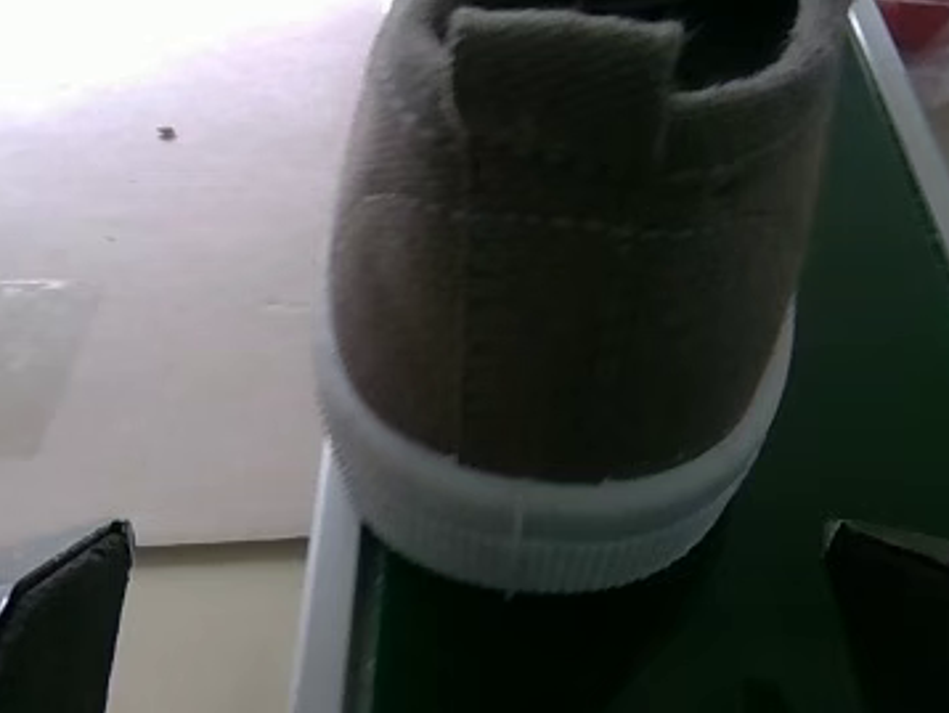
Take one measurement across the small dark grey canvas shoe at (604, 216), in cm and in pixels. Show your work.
True size: about 3.9 cm
Edge pixels: (344, 171), (801, 251)
Size in the image = sqrt((801 - 344)^2 + (251 - 171)^2) = 464 px
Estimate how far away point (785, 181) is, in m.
0.079
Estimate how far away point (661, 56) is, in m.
0.078
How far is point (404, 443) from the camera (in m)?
0.101
